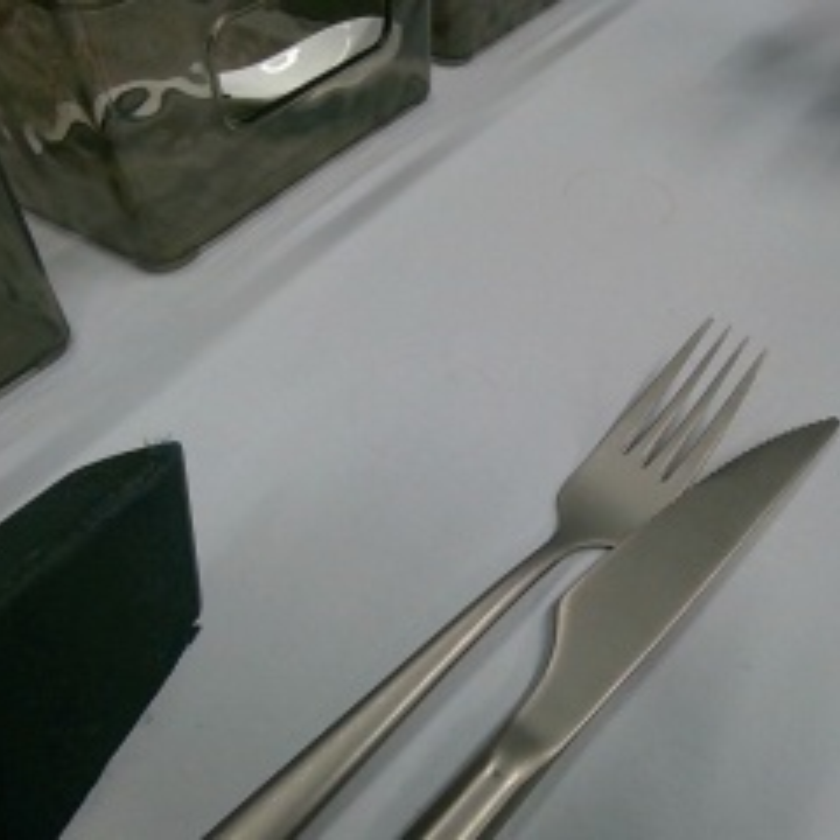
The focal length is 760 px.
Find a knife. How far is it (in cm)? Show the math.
Location: (638, 589)
Endpoints: (574, 585), (650, 652)
Span in pixels = √((650 − 574)² + (652 − 585)²) = 101 px
Physical span ≈ 2.0 cm
Depth = focal length × physical span ÷ span in pixels = 760 × 2.0 ÷ 101 = 15.0 cm
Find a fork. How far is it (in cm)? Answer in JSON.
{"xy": [642, 463], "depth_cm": 18.8}
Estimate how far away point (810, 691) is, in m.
0.15
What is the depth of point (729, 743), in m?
0.14
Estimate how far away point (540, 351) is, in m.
0.21
